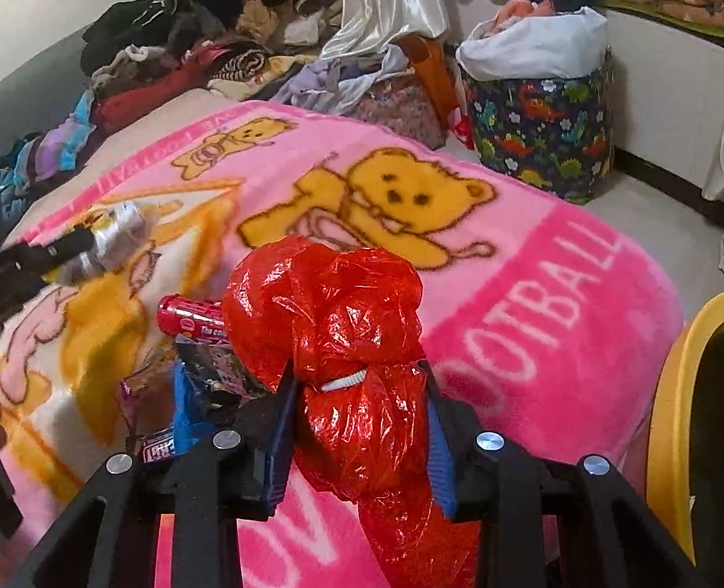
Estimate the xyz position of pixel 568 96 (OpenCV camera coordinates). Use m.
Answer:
(0.569, -0.533, 0.772)

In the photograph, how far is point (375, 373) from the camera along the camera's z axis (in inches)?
4.03

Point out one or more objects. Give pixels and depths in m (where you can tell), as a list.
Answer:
- yellow bin (675, 414)
- red tube (189, 315): 0.216 m
- crumpled red plastic bag (348, 331): 0.103 m
- blanket (568, 319): 0.214 m
- dinosaur-print basket (539, 129): 0.898 m

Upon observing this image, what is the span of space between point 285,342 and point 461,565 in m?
0.09

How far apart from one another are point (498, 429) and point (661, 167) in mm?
1395

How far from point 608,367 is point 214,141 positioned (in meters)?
0.65

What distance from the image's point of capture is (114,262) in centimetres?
21.0

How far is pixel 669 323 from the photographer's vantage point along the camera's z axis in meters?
0.21

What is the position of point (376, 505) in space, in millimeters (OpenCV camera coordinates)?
(4, 63, 96)

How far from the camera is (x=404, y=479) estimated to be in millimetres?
93

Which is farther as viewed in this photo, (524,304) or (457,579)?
(524,304)

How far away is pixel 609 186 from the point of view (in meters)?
1.07

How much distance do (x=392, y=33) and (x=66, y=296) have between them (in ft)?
5.12

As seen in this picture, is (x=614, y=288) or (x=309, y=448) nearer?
(x=309, y=448)

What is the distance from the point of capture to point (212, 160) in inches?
19.78

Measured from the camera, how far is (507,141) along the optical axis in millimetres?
1025

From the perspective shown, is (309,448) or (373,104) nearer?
(309,448)

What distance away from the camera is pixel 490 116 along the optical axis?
1.01 metres
